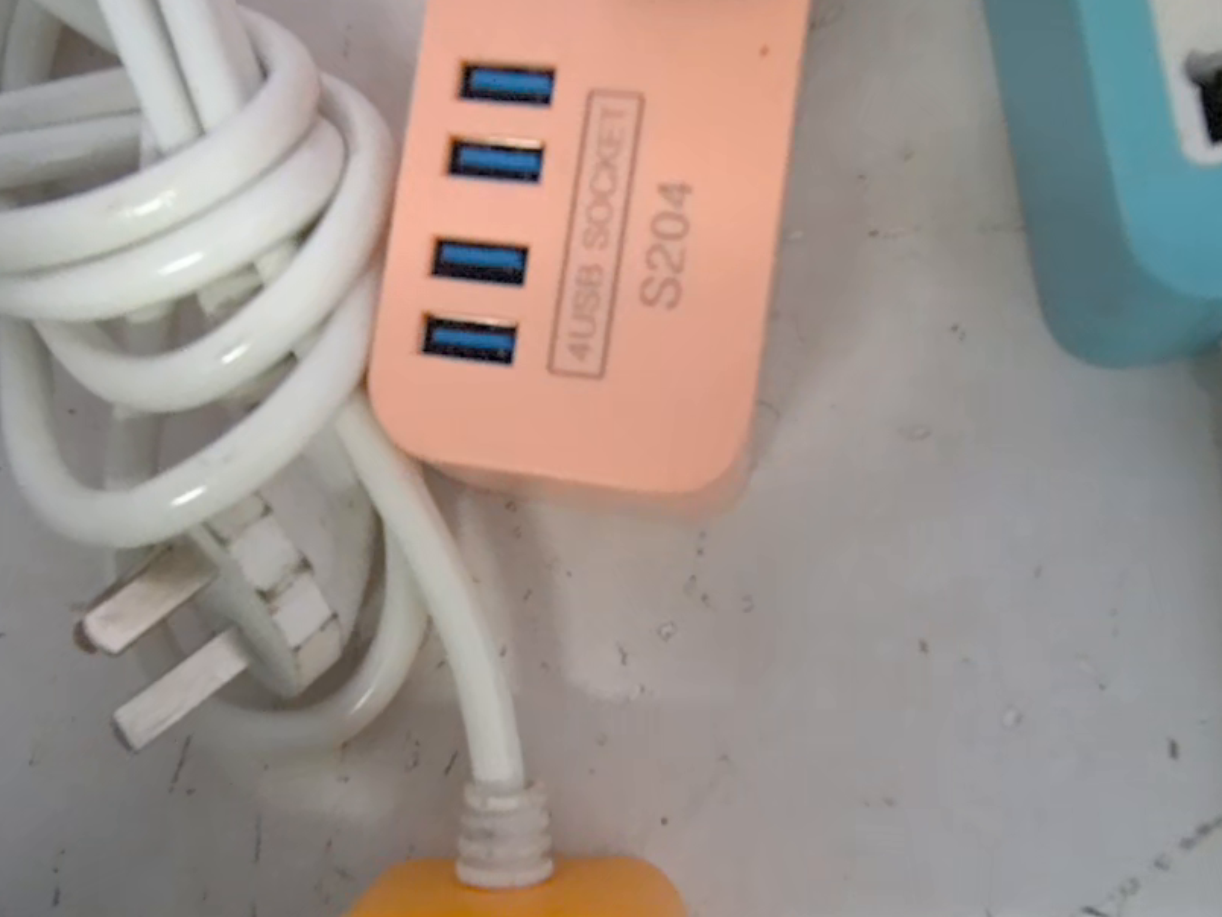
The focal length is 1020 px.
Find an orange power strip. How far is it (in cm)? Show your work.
Location: (569, 345)
Edge pixels: (421, 52), (796, 106)
Apparent size = sqrt((796 - 421)^2 + (106 - 52)^2) = 379 px
Physical size: about 4.8 cm
Distance = focal length * physical size / apparent size = 1020 * 4.8 / 379 = 12.9 cm
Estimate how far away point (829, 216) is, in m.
0.150
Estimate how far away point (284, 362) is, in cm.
13.7
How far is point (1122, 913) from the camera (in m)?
0.138
